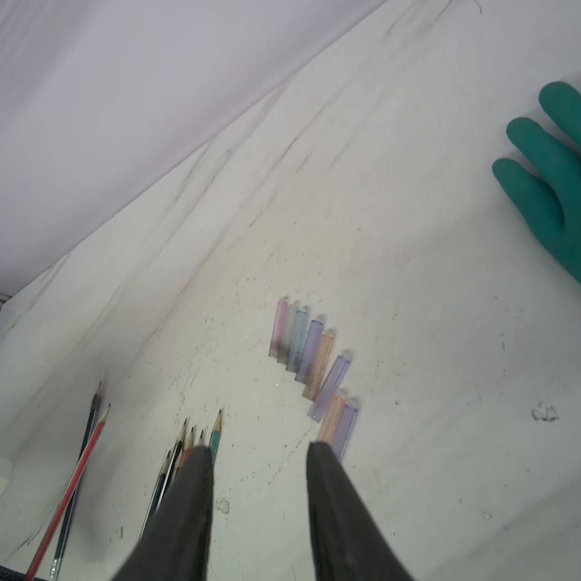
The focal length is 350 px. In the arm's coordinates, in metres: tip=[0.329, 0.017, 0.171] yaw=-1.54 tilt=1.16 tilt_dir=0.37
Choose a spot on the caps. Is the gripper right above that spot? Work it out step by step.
Caps: pixel (312, 360)
Spot straight below the gripper: (418, 488)
Offset right in the picture ≈ -0.057 m
Offset up in the picture ≈ 0.080 m
Picture right, in the arm's axes = (cos(yaw), sin(yaw)) = (cos(-1.54), sin(-1.54)) = (0.031, -1.000)
Picture up, in the arm's axes = (-sin(yaw), cos(yaw)) = (1.000, 0.031)
Move = offset right × picture right + offset up × picture up = -0.057 × (0.031, -1.000) + 0.080 × (1.000, 0.031) = (0.078, 0.059) m
New position = tip + move = (0.329, 0.017) + (0.078, 0.059) = (0.407, 0.076) m
Distance to move = √(0.078² + 0.059²) = 0.098 m
Lined up (within 0.02 m)? 0.098 ≥ 0.02, so no
